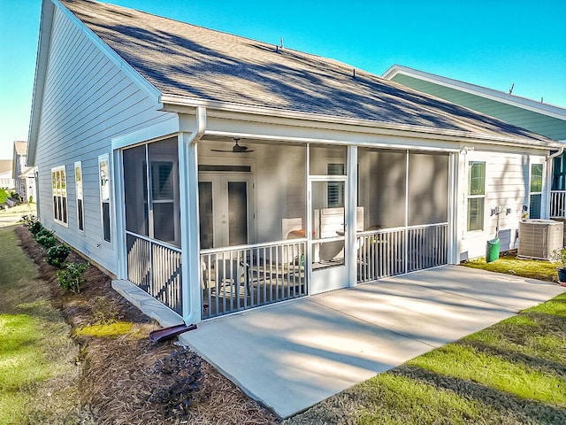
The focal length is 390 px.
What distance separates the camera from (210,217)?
8742mm

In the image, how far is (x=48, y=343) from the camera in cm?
473

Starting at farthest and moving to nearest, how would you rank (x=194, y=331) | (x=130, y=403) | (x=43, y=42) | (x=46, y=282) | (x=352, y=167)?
(x=43, y=42)
(x=46, y=282)
(x=352, y=167)
(x=194, y=331)
(x=130, y=403)

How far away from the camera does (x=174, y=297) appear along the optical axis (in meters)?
5.45

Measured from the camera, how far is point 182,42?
7652 millimetres

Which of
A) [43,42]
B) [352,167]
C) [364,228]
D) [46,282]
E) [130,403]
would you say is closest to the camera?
[130,403]

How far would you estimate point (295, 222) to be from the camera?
8742mm

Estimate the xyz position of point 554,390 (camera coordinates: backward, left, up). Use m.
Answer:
(-3.25, -2.28, -1.49)

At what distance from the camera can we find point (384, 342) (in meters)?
4.33

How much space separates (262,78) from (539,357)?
18.3ft

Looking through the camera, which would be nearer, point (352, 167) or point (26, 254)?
point (352, 167)

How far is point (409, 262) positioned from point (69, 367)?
5.94 metres

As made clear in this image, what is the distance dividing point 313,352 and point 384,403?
1.11 metres

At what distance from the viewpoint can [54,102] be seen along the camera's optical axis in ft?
38.4

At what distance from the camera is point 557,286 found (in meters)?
6.55

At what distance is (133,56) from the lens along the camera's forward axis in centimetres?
554

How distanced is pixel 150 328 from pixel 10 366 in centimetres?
148

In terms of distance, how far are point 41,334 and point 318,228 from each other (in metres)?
5.00

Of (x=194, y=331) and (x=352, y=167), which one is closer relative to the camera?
(x=194, y=331)

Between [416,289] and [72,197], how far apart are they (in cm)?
887

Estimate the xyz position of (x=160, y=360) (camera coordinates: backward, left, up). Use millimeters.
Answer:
(-3963, 1258, -1521)

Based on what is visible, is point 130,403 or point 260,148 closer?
point 130,403

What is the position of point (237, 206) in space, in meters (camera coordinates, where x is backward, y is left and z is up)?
(-9.02, 1.06, 0.13)
